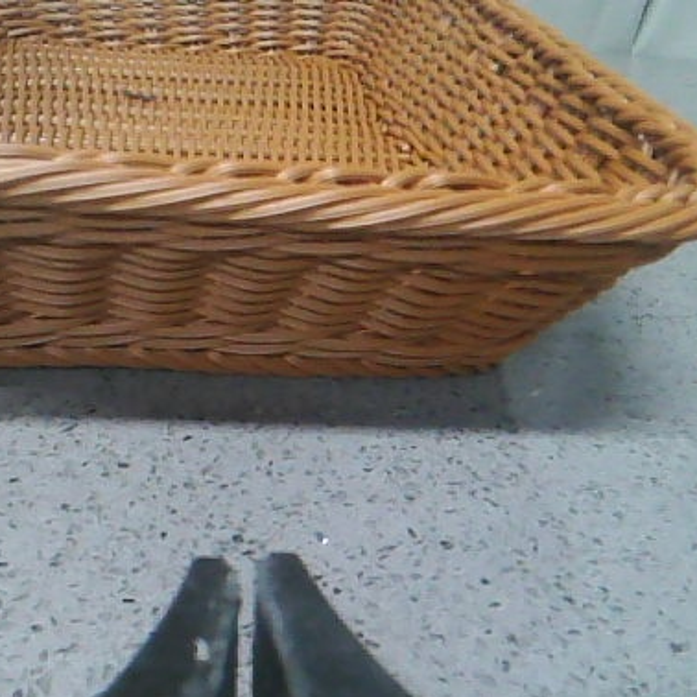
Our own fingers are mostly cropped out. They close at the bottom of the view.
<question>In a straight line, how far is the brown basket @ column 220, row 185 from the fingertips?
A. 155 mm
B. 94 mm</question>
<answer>B</answer>
